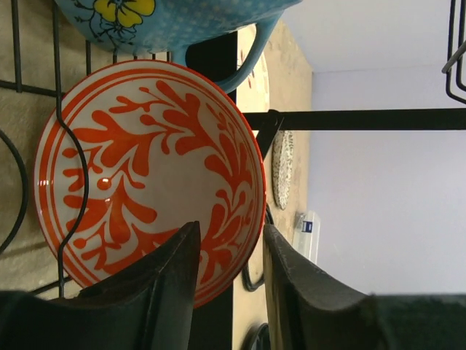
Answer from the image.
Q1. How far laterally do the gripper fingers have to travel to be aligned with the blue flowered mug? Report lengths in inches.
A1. 1.7 left

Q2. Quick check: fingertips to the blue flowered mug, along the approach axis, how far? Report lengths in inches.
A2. 2.6

